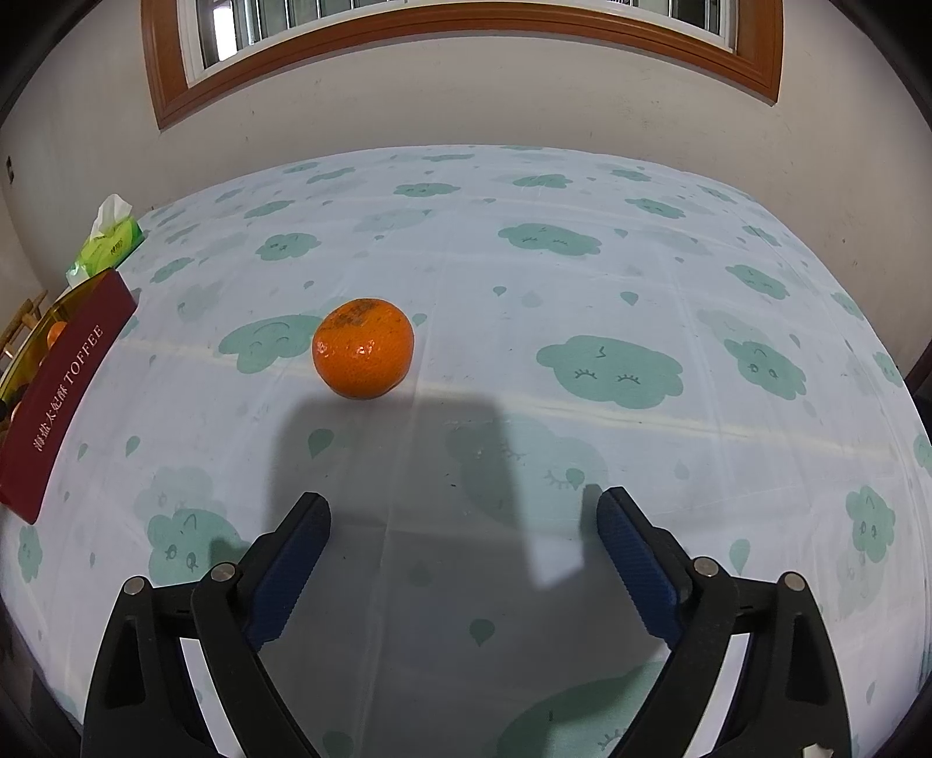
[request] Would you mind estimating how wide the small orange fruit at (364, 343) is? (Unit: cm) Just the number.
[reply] 4.1
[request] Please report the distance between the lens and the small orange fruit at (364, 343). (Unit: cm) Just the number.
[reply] 12.9
